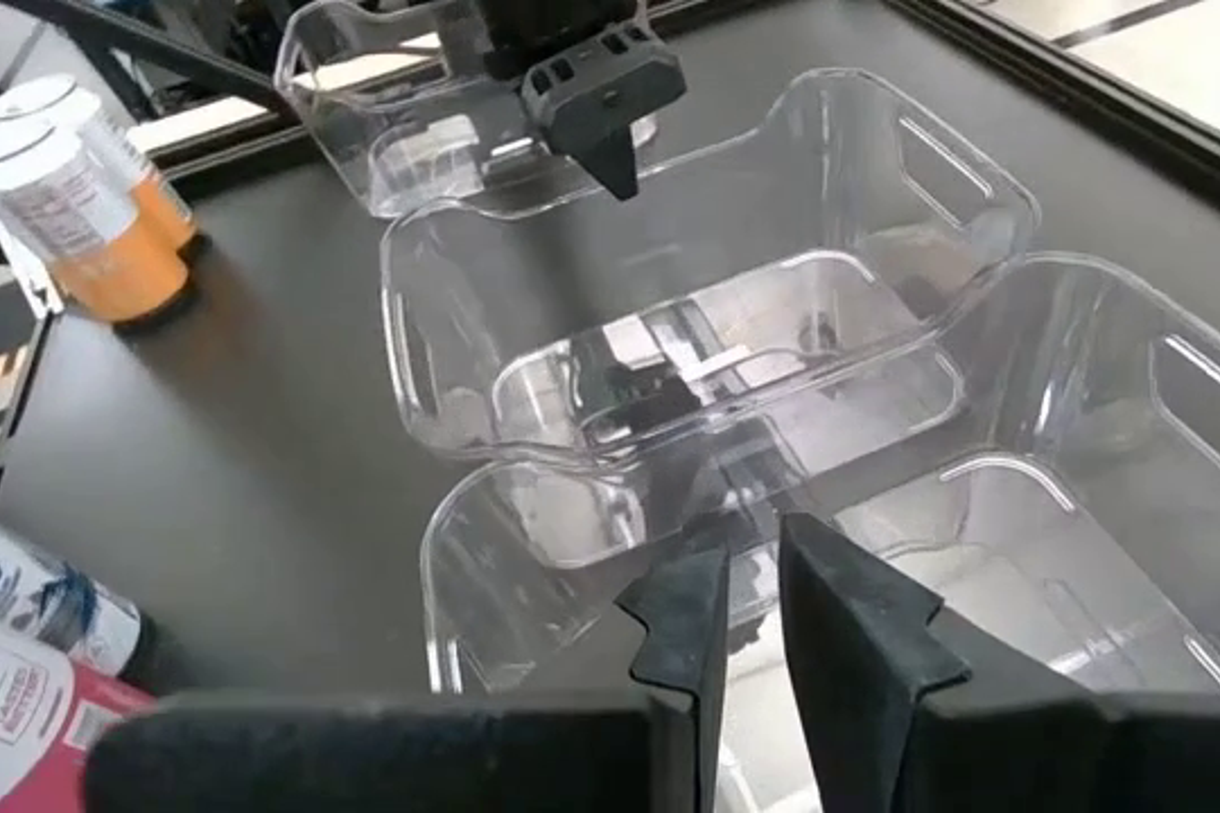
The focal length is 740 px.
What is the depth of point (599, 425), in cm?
38.7
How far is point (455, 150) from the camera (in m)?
0.519
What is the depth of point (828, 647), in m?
0.081
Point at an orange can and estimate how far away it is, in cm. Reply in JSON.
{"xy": [37, 179], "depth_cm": 42.9}
